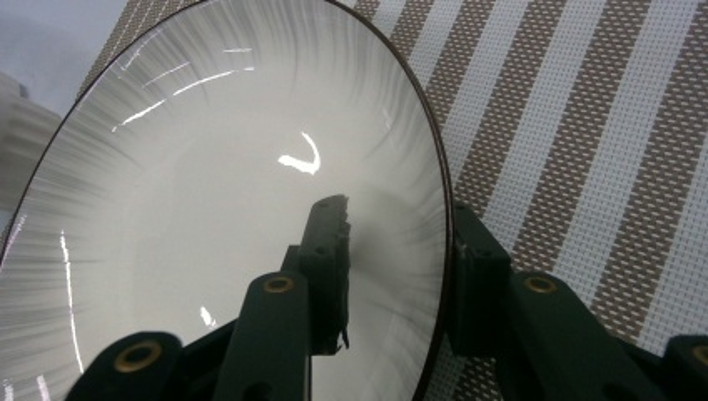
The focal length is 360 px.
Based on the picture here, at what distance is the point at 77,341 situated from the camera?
0.463 ft

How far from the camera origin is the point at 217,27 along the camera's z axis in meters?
0.133

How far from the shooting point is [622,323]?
9.4cm

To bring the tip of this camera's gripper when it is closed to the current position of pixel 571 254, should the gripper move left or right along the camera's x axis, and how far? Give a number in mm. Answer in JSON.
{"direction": "right", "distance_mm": 53}

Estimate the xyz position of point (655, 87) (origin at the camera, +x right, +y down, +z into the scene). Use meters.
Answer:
(0.087, -0.033, 0.104)

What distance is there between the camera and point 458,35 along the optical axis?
13.2 cm

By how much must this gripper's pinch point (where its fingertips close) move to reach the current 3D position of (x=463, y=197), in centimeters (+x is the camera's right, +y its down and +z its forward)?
(2.6, -0.7, 0.4)

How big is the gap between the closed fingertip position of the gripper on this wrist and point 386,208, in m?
0.013

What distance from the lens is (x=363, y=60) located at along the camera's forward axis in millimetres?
101

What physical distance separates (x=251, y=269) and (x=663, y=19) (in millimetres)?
150

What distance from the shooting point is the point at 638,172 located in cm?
10.0

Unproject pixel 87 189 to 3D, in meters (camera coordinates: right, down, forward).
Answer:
(-0.120, -0.005, 0.162)

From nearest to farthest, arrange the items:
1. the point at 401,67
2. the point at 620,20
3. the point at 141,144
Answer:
the point at 401,67 < the point at 620,20 < the point at 141,144

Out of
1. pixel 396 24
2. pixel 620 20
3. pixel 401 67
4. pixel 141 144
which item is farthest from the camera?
pixel 141 144

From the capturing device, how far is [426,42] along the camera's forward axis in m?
0.136

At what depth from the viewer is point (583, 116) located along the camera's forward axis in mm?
109

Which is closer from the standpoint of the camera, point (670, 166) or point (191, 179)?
point (670, 166)

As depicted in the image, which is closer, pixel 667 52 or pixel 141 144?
pixel 667 52

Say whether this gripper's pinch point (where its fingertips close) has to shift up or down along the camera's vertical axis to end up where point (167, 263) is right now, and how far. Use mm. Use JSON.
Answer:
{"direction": "down", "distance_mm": 19}

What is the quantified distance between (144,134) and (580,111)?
172 mm

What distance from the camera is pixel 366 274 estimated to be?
0.332 feet

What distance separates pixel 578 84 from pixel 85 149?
0.642 ft

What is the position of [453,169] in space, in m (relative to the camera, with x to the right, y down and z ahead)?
(0.033, -0.010, 0.120)

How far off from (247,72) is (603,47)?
123 millimetres

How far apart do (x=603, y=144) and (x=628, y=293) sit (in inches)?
1.66
